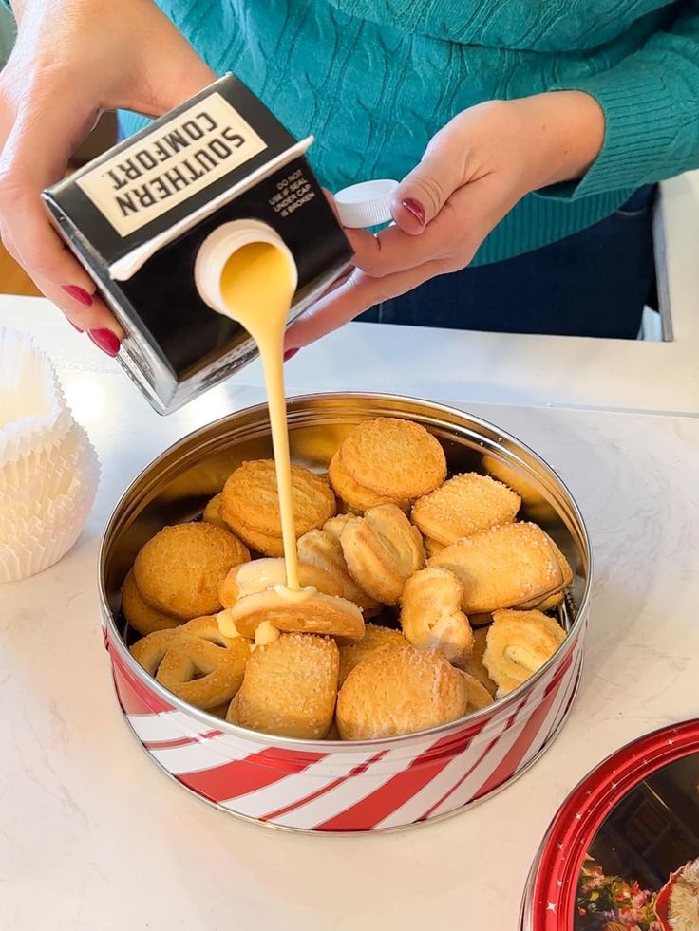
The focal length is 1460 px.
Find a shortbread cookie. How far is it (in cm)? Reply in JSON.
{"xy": [294, 614], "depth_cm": 58.4}
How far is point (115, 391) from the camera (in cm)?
78.8
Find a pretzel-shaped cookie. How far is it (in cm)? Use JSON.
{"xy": [196, 661], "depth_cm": 60.5}
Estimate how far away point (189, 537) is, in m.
0.644
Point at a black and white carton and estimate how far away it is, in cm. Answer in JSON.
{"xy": [174, 223], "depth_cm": 48.4}
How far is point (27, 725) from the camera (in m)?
0.623
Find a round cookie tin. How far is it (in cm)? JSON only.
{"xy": [342, 766], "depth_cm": 54.0}
